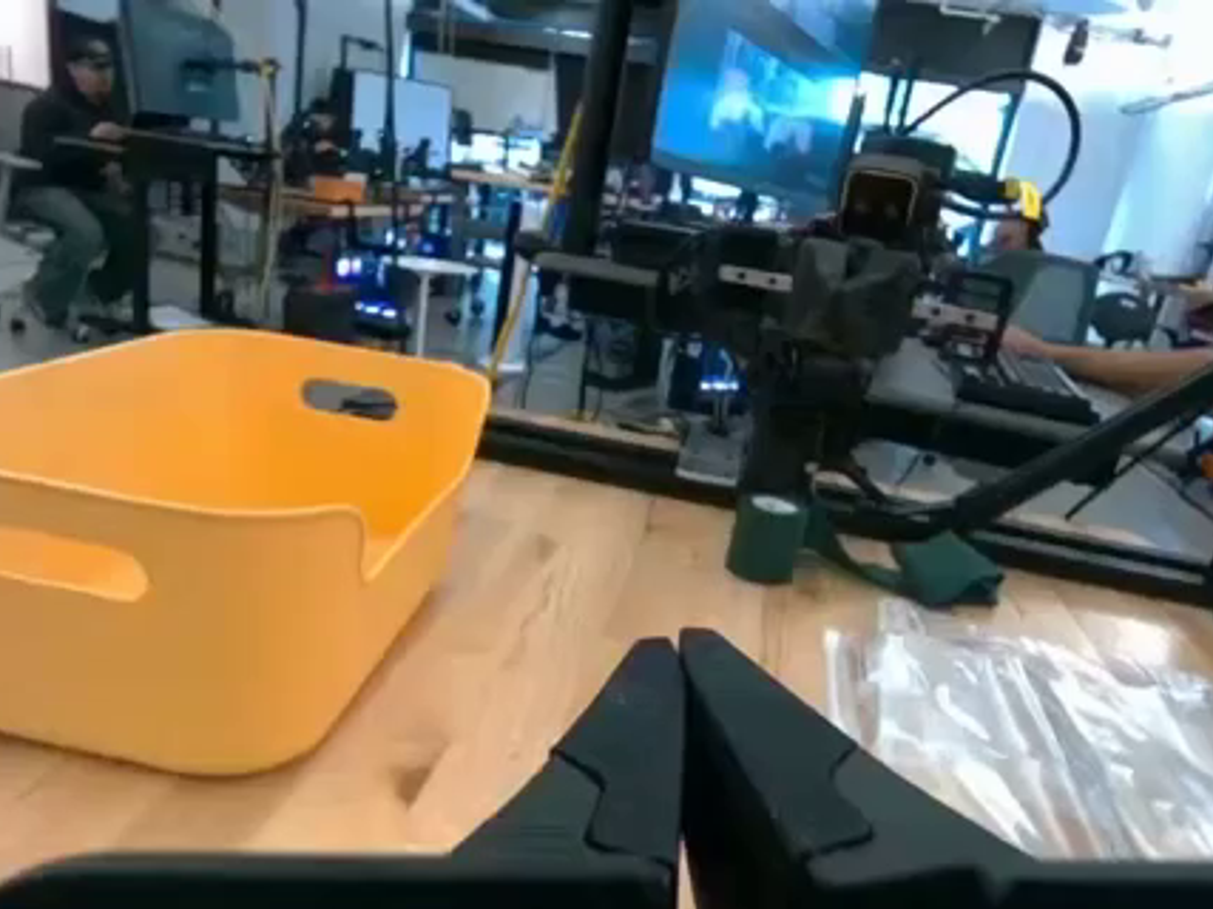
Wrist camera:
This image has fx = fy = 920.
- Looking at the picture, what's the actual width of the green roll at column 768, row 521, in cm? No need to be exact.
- 5 centimeters or so.
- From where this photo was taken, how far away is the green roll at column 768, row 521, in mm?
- About 623 millimeters.
